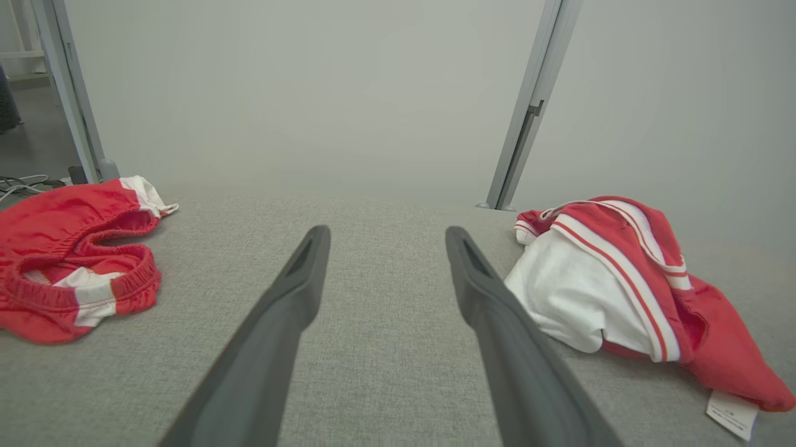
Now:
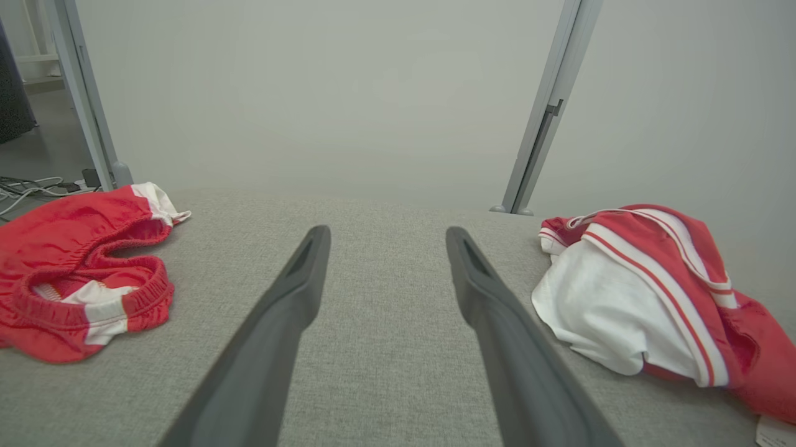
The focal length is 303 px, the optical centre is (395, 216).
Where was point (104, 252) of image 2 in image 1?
[93, 241]
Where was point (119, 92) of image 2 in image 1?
[107, 89]
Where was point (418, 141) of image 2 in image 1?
[404, 139]
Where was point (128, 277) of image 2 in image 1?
[116, 264]
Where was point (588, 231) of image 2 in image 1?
[557, 221]
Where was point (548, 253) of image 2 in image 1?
[523, 244]
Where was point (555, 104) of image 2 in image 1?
[536, 105]
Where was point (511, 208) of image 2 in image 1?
[495, 205]
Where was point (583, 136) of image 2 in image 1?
[563, 135]
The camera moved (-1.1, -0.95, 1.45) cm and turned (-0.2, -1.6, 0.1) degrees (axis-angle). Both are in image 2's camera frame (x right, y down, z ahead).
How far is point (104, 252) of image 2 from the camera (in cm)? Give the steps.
Same point in image 1: (93, 241)
Lens distortion: too large to triangulate
Estimated depth ~ 25.0 cm
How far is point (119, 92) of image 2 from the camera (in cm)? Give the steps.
Same point in image 1: (107, 89)
Lens distortion: too large to triangulate
Estimated depth ~ 66.6 cm
